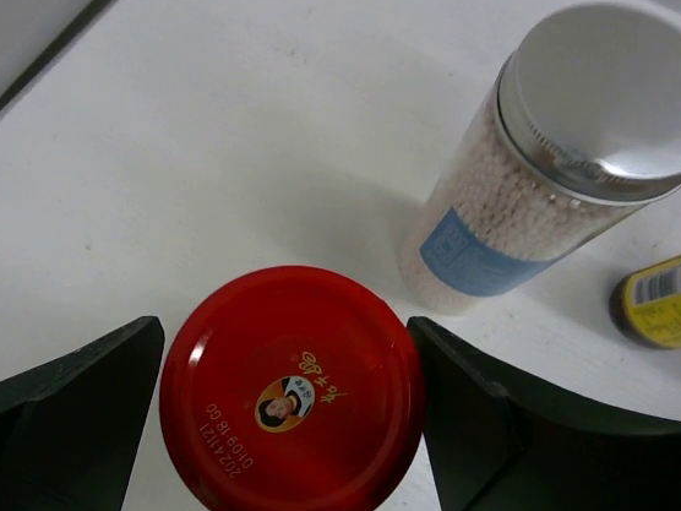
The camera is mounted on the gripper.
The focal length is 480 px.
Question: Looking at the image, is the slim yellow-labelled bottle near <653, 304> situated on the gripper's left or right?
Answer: Right.

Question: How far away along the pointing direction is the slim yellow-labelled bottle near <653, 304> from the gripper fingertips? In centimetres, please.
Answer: 5.2 cm.

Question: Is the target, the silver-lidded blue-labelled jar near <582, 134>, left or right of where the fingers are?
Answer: Right.

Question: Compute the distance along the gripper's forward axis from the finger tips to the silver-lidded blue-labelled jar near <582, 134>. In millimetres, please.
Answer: 24 mm.

